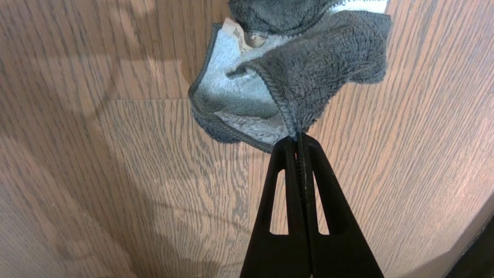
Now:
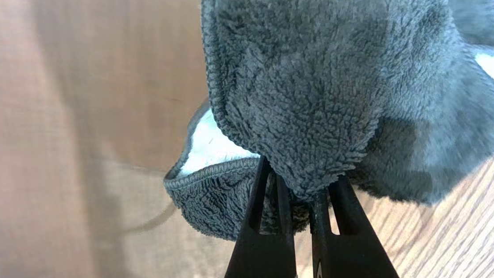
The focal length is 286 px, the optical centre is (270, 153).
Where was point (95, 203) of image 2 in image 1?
[114, 135]
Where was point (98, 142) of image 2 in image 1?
[107, 85]
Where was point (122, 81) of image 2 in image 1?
[116, 34]
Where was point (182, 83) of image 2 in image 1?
[160, 26]
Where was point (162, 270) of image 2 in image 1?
[174, 179]
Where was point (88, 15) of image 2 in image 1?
out of view
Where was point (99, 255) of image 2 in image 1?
[125, 179]
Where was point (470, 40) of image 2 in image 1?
out of view
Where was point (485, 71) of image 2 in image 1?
out of view
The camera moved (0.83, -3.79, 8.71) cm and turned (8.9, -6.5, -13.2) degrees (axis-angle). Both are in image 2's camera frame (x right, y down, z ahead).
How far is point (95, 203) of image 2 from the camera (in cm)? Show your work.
In image 1: (114, 135)
Lens distortion: small
Without the rotation = (114, 135) rotated by (-8.9, 6.5, 13.2) degrees = (157, 149)
Disparity in x = 157 - 95 = 62 px
Pixels from centre = 157 - 270 = -113 px
Depth = (focal length * move right - pixels from centre * move ahead) / disparity = (286 * 0.83 - (-113) * 8.71) / 62 = (237.38 - (-984.23)) / 62 = 1221.61 / 62 = 19.7 cm
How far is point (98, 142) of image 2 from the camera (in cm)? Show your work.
In image 1: (107, 85)
Lens distortion: small
Without the rotation = (107, 85) rotated by (-8.9, 6.5, 13.2) degrees = (165, 104)
Disparity in x = 165 - 98 = 67 px
Pixels from centre = 165 - 270 = -105 px
Depth = (focal length * move right - pixels from centre * move ahead) / disparity = (286 * 0.83 - (-105) * 8.71) / 67 = (237.38 - (-914.55)) / 67 = 1151.93 / 67 = 17.2 cm
